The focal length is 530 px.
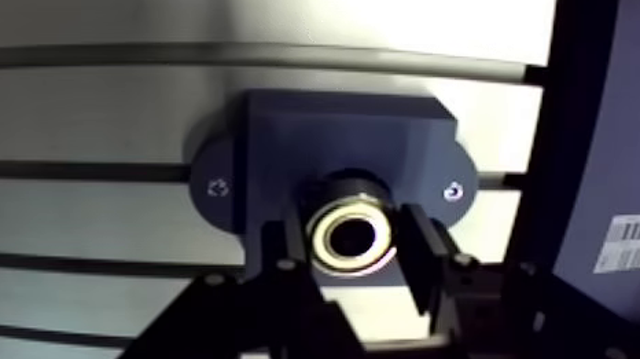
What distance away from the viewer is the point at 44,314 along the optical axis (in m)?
0.236

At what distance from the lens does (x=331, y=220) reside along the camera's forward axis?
0.175 m

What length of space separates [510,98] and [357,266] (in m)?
0.097

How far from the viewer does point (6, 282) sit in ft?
0.738

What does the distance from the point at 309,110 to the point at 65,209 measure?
0.384ft

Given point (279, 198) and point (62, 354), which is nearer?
point (279, 198)

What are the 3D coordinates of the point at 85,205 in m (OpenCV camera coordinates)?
(-0.100, 0.011, 0.210)

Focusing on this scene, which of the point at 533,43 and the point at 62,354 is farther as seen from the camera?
the point at 62,354

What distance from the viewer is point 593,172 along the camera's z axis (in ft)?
0.742

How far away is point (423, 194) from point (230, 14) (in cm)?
9.8

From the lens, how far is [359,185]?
0.179 meters

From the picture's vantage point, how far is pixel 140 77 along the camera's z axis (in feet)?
0.617

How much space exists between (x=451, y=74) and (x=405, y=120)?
0.138 ft

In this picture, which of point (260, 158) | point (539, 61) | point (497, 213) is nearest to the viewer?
point (260, 158)

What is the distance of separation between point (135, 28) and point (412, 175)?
0.115 m

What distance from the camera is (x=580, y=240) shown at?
9.61 inches

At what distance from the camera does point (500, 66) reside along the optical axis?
21.1 cm

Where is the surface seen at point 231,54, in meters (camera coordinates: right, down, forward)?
(-0.033, -0.047, 0.194)

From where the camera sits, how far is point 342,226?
0.180 meters

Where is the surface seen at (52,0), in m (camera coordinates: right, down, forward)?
(-0.097, -0.067, 0.169)

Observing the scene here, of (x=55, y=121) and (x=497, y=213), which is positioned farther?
(x=497, y=213)

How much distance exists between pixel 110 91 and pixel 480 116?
0.489 ft

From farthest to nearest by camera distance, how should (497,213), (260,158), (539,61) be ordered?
(497,213), (539,61), (260,158)
